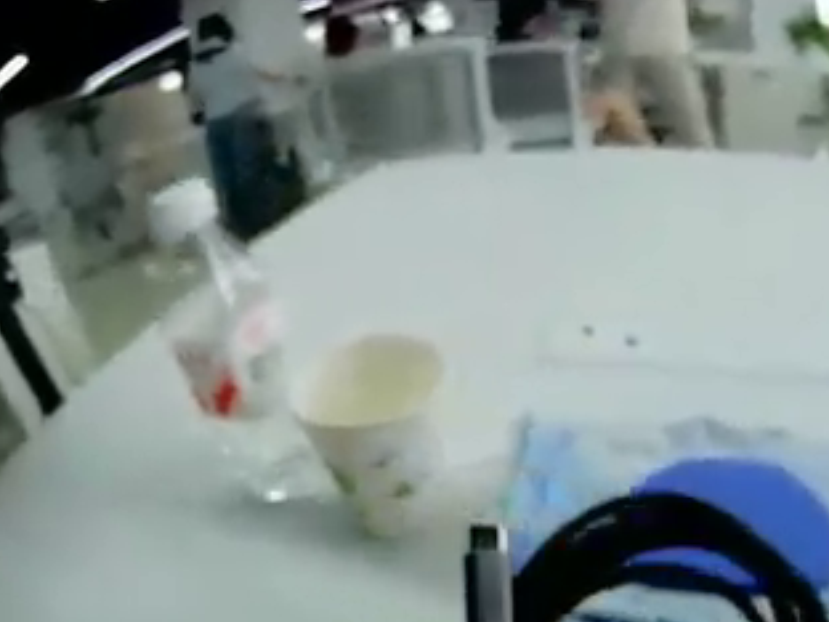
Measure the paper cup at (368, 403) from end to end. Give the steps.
Real size ≈ 9.1 cm
Edge pixels: (365, 527), (370, 335)
Apparent size = √((370 − 365)² + (527 − 335)²) = 192 px
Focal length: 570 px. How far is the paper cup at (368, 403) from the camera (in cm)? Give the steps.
Depth = focal length × real size / apparent size = 570 × 9.1 / 192 = 27.0 cm
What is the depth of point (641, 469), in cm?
26.5
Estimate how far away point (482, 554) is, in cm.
12.2
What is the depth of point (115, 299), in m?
3.07
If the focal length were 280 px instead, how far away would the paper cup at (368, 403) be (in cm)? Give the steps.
Depth = focal length × real size / apparent size = 280 × 9.1 / 192 = 13.3 cm
